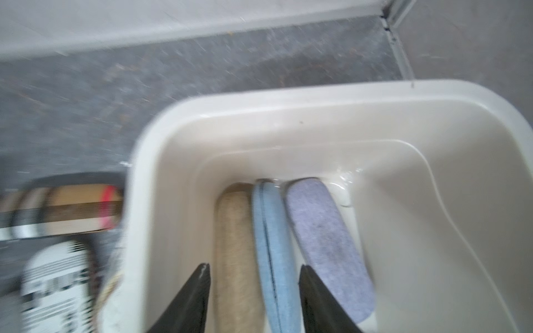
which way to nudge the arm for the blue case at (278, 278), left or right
right
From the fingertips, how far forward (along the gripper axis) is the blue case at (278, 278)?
approximately 2.3 in
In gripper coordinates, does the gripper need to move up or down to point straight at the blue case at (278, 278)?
down
